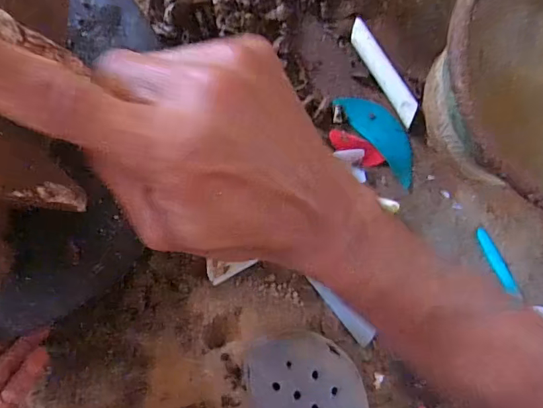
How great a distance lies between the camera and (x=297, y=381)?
44.9 centimetres

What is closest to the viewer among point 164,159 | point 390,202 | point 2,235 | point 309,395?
point 164,159

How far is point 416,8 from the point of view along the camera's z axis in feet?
1.756

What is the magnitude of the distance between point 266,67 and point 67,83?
86 millimetres

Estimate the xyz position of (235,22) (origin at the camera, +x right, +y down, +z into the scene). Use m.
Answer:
(-0.037, -0.185, 0.487)

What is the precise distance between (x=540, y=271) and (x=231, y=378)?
0.376 meters

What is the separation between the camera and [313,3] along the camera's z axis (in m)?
0.522

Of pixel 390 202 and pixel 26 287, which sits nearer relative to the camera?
pixel 26 287

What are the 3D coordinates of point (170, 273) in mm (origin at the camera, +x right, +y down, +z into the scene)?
(-101, 70, 479)

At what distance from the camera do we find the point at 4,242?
1.232ft

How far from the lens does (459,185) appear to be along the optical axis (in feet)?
1.761

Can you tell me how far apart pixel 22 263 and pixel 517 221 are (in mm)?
515

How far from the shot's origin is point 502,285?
532mm

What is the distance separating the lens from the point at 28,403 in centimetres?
45.6

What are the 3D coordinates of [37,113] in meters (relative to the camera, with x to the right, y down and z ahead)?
(-0.072, -0.028, 0.148)

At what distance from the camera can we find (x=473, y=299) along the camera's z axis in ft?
1.759

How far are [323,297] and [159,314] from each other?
0.174 m

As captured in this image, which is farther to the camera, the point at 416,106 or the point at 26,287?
the point at 416,106

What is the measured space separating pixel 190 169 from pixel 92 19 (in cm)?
28.7

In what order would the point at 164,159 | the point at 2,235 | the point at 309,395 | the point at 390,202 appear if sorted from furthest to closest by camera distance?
the point at 390,202 > the point at 309,395 > the point at 2,235 > the point at 164,159

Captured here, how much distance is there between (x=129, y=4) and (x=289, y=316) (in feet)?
1.109

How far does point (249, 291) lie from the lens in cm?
50.0

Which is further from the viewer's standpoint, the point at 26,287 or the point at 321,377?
the point at 321,377
